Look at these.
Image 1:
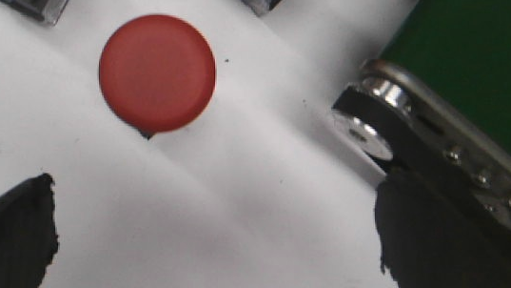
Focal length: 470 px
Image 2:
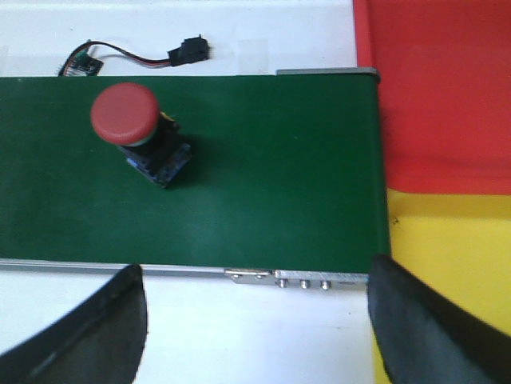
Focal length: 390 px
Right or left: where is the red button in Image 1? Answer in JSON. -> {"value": "left"}
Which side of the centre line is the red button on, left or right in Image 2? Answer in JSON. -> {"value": "left"}
